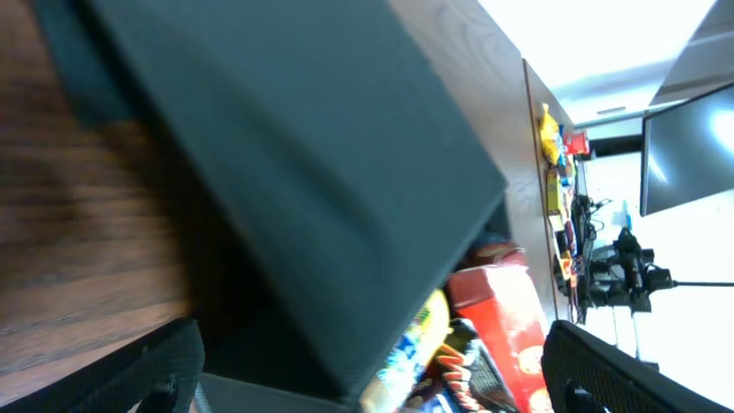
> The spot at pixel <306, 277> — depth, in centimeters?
The spot at pixel <306, 277> sits about 9.9 centimeters away.
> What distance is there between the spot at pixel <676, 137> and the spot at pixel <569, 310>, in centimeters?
Around 75.6 centimeters, point to point.
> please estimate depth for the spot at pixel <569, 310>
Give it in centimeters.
About 111.6 centimeters.
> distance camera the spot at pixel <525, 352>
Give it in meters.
Estimated at 0.221 meters.
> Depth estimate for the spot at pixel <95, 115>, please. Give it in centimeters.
Around 12.2 centimeters.
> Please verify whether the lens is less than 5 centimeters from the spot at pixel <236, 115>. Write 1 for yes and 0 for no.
0
